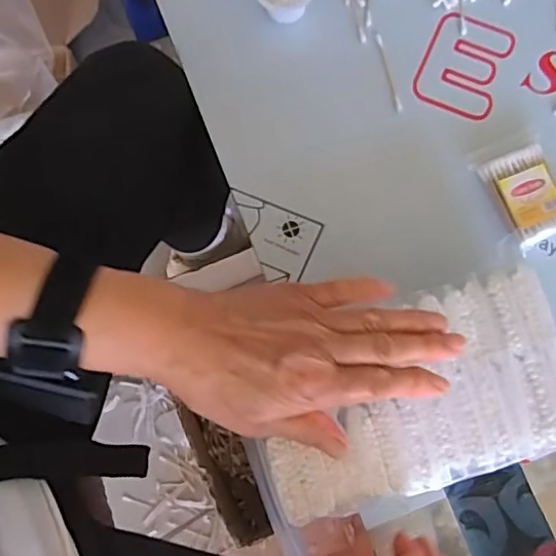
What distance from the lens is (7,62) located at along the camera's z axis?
3.152 feet

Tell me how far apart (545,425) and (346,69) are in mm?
335

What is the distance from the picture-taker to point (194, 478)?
853 mm

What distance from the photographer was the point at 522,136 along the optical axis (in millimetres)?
470

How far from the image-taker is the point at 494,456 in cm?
35.7

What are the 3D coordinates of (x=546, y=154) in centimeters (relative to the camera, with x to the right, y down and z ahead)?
(22.1, -10.1, 47.6)

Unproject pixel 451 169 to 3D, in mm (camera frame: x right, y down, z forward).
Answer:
(143, -89, 479)

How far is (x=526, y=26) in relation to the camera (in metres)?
0.513

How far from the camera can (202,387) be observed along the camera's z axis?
1.030ft

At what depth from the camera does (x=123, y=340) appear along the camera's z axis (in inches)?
12.06

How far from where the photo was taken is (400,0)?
1.713 feet

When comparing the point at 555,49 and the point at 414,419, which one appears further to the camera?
the point at 555,49

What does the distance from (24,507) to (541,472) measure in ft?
1.138

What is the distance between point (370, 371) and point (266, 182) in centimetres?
24.7

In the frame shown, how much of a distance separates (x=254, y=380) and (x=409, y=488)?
0.129 meters

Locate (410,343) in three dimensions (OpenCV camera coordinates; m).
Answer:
(0.077, 0.038, 0.337)

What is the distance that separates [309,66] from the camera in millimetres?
529

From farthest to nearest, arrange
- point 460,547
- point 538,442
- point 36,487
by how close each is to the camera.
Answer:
point 460,547 → point 538,442 → point 36,487

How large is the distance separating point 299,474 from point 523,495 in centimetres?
18.1

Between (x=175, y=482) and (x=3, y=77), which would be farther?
(x=3, y=77)

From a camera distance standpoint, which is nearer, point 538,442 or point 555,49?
point 538,442

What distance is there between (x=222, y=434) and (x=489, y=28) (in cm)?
59.8

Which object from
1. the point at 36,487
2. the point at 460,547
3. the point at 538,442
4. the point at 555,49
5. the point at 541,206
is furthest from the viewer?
the point at 555,49
